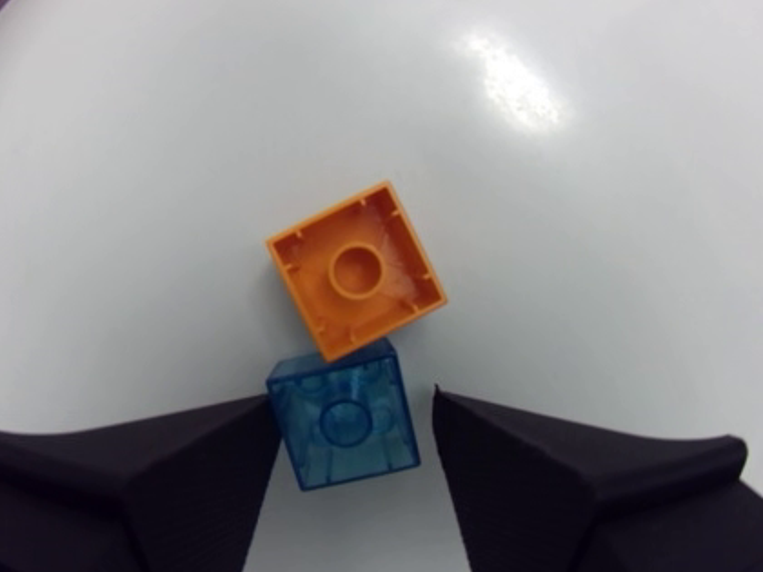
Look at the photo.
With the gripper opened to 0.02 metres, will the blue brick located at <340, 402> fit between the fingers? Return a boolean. False
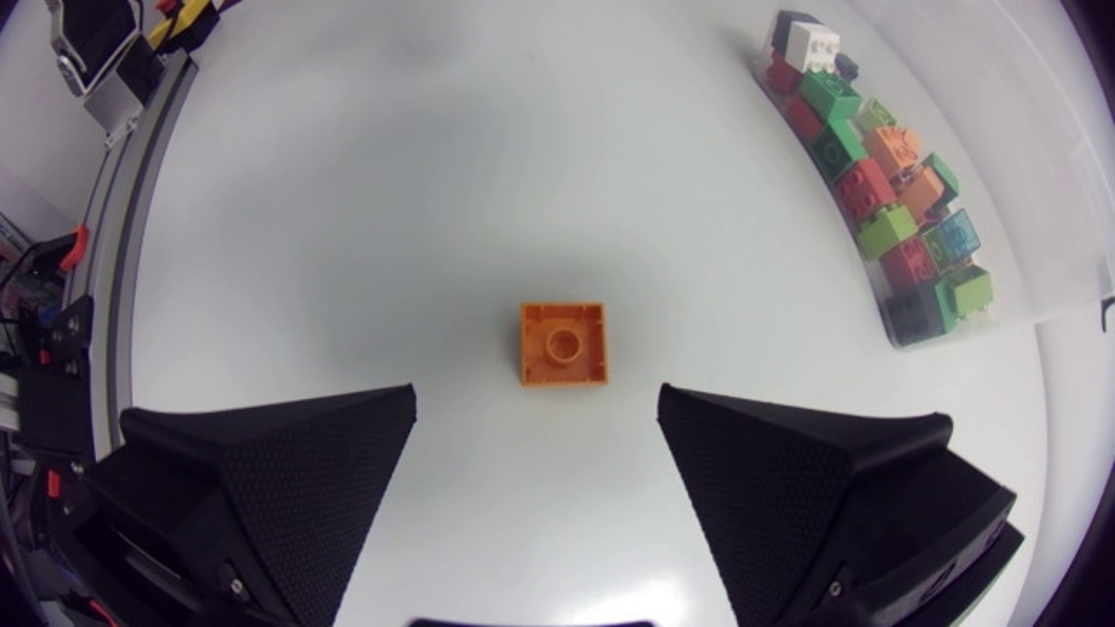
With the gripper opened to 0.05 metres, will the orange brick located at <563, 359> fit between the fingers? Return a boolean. True
